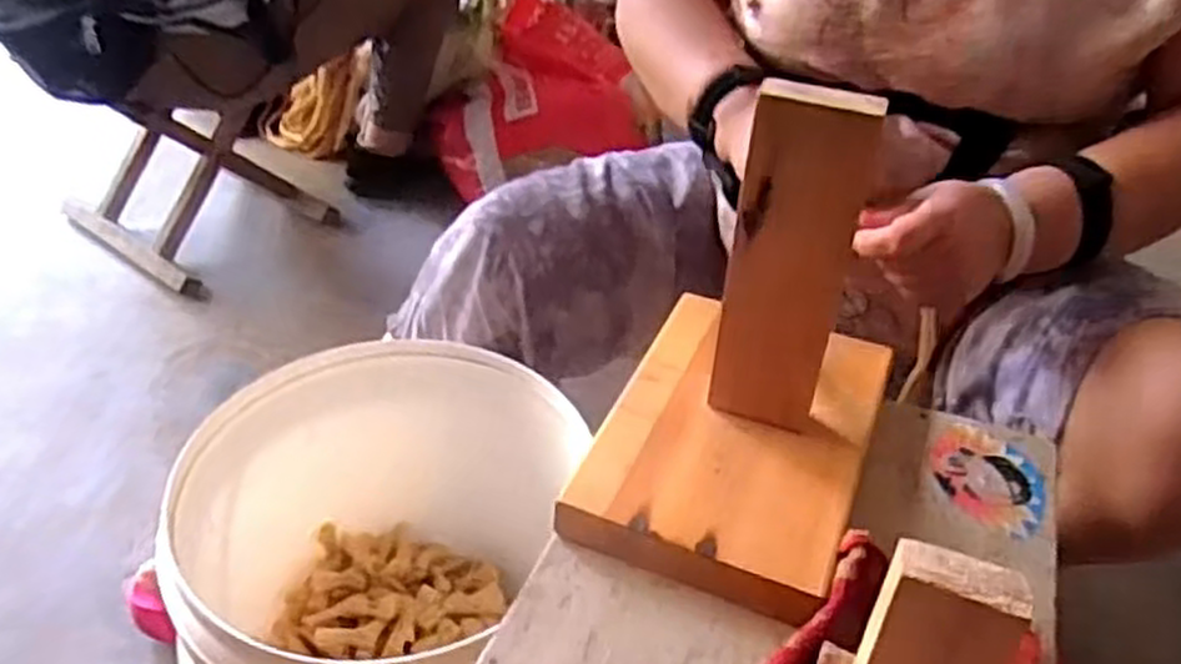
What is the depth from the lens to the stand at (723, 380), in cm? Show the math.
Opposite edges: (868, 95), (684, 585)
Real span parallel to the image plane ≈ 26.3 cm
Apparent span = √((868 − 684)² + (585 − 95)²) = 523 px
Focal length ≈ 940 px
Distance from the camera = focal length × real span / apparent span = 940 × 26.3 / 523 = 47.3 cm
